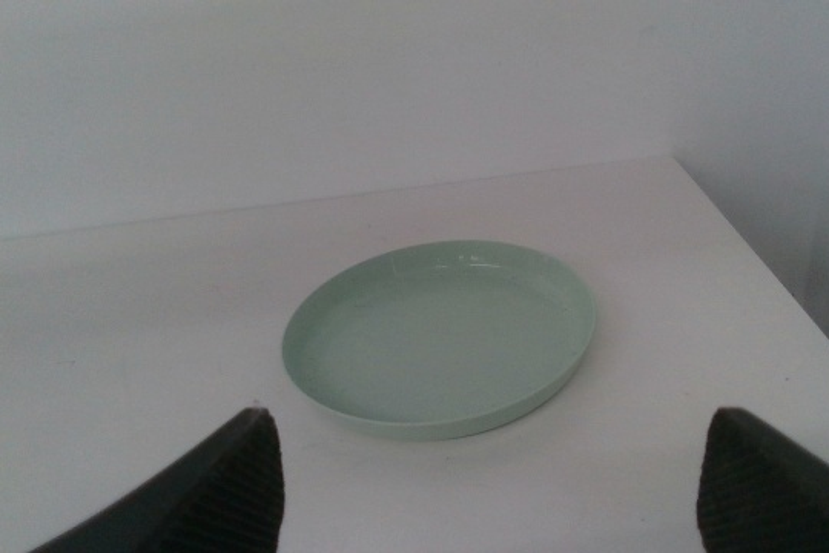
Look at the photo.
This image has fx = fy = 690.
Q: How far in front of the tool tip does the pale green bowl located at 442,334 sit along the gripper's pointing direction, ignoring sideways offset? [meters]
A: Close to 0.292 meters.
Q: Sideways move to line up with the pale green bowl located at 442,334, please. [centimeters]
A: Best guess: 1.5 centimeters to the left.
